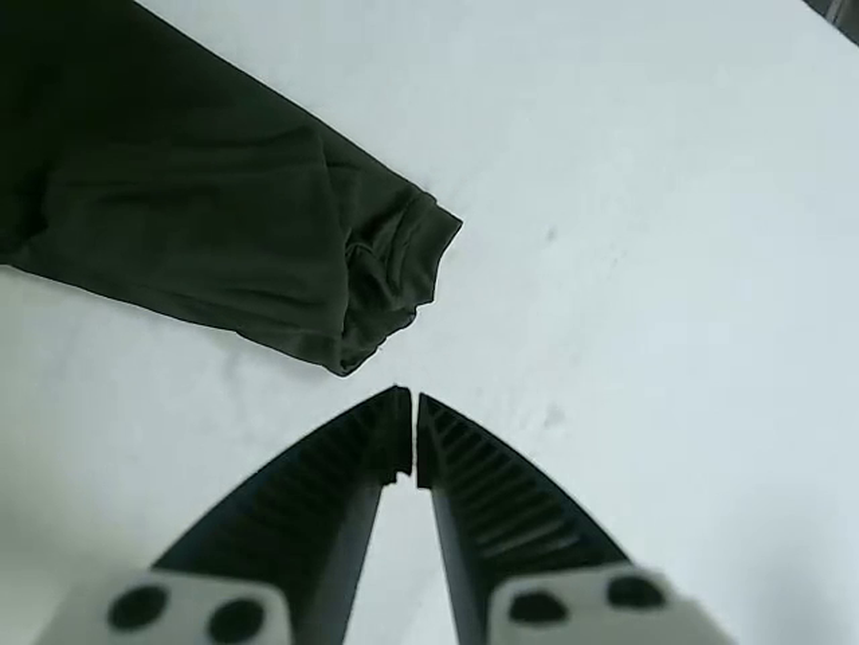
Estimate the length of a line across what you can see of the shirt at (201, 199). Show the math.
Physical span ~ 12.2 cm
Edges: (164, 314), (244, 72)
Span in pixels = sqrt((244 - 164)**2 + (314 - 72)**2) = 255 px
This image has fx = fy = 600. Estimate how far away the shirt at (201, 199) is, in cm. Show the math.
Depth = focal length * physical span / span in pixels = 600 * 12.2 / 255 = 28.7 cm
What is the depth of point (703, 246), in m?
0.357
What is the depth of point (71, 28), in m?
0.280
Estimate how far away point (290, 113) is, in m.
0.297
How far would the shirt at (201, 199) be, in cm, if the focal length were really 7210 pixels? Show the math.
Depth = focal length * physical span / span in pixels = 7210 * 12.2 / 255 = 344.9 cm
